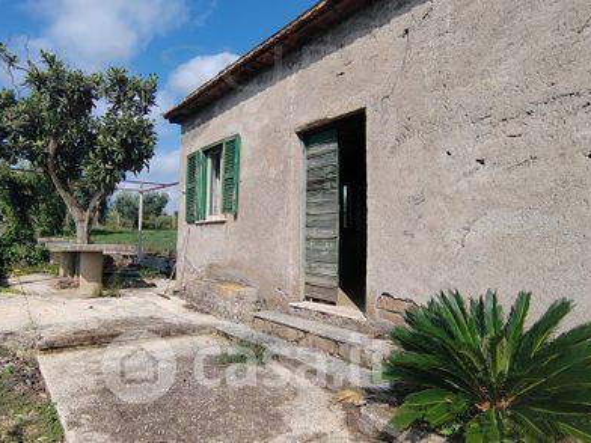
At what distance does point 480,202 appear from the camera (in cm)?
355

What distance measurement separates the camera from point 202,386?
339 cm

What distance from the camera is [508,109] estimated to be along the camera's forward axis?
3.42 metres

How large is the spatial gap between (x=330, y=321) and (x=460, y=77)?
2541 mm

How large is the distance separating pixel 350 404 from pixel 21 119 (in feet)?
29.1

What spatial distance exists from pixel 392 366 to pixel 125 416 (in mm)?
1715

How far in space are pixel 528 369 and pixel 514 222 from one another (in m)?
1.27

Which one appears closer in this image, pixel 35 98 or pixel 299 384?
pixel 299 384

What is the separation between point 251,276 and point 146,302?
2.03 meters

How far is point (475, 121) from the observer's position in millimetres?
3633

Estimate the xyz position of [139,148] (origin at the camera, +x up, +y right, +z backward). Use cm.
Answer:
(163, -349, -960)

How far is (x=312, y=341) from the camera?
4330 mm

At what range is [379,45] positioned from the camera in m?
4.45

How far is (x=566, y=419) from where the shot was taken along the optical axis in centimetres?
219

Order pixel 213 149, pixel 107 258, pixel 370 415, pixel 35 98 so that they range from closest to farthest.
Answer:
pixel 370 415, pixel 213 149, pixel 35 98, pixel 107 258

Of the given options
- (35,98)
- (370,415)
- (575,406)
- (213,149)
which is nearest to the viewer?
(575,406)

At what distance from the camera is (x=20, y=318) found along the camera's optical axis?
16.9 ft

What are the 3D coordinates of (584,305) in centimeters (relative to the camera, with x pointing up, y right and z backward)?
(-51, 175, -297)

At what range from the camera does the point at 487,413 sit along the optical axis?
230 cm

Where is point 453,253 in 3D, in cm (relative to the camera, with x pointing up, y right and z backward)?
(-26, 122, -370)

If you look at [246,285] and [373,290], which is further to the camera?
[246,285]

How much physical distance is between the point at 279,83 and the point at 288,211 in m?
1.69

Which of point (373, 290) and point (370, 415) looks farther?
point (373, 290)
